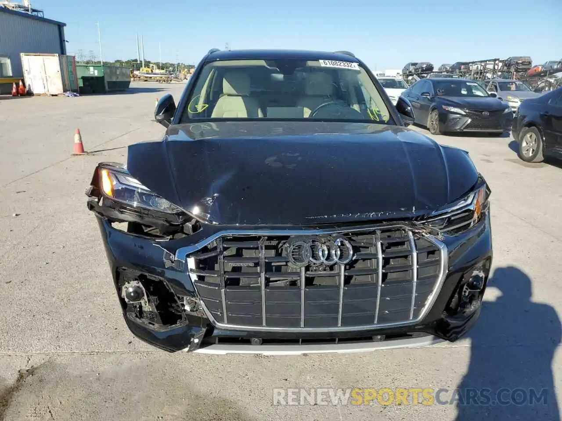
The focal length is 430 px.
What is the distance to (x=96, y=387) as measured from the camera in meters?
2.31

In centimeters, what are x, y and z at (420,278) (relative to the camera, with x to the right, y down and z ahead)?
(62, 30, 188)

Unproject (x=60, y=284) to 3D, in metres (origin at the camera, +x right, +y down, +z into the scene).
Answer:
(-1.74, 0.59, 3.36)

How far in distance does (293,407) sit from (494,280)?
7.19 ft

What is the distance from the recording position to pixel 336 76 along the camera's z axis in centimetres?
358

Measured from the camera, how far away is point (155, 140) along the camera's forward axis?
8.20 feet

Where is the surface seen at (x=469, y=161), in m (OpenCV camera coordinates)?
(1.05, -0.28, 2.38)

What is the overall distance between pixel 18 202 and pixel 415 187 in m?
5.25

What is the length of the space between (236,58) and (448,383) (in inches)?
114

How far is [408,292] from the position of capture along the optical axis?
1.87 m

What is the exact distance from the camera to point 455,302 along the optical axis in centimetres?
206

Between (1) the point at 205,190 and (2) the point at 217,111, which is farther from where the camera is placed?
(2) the point at 217,111

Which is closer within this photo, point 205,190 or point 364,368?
point 205,190

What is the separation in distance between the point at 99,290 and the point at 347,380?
2017 millimetres

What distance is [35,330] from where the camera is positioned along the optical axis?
109 inches

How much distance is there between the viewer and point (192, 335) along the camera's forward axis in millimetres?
1879

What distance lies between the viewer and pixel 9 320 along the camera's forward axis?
288 centimetres

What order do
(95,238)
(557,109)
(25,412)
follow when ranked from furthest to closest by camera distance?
(557,109)
(95,238)
(25,412)

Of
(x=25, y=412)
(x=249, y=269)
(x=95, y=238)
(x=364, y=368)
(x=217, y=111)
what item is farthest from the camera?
(x=95, y=238)

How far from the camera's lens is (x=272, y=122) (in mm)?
2990

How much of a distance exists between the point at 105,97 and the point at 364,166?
1174 inches

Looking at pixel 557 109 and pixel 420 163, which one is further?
pixel 557 109

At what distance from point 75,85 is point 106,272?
31826mm
